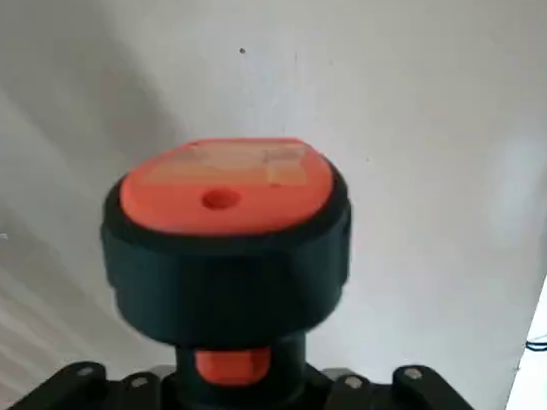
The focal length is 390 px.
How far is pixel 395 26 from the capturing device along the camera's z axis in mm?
264

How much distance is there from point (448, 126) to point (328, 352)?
0.313 metres

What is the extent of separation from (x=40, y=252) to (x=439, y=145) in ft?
1.110

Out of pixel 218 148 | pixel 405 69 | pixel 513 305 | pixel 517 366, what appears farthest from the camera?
pixel 517 366

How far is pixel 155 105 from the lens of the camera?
259mm

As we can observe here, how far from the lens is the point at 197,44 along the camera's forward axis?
0.795 ft

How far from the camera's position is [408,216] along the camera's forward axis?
1.235ft

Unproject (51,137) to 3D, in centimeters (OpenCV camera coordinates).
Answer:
(-14.3, -4.4, 25.5)

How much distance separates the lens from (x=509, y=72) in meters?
0.307

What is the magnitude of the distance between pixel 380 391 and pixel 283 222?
0.060 meters

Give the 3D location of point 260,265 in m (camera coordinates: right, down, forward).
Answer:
(-0.002, 0.011, 0.069)

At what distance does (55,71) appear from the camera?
0.233 m

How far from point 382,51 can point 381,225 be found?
0.165 meters

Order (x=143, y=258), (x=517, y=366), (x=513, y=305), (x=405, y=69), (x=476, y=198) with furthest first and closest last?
(x=517, y=366), (x=513, y=305), (x=476, y=198), (x=405, y=69), (x=143, y=258)

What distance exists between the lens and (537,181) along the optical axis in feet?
1.275

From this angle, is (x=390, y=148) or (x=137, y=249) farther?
(x=390, y=148)

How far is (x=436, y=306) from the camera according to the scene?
485 mm

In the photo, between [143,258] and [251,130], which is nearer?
[143,258]

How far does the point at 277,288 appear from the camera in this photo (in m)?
0.071

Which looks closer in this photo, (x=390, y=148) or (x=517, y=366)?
(x=390, y=148)

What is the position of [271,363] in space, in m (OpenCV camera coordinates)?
(0.000, 0.037, 0.090)

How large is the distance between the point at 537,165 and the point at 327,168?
37.7cm

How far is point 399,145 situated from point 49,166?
10.38 inches
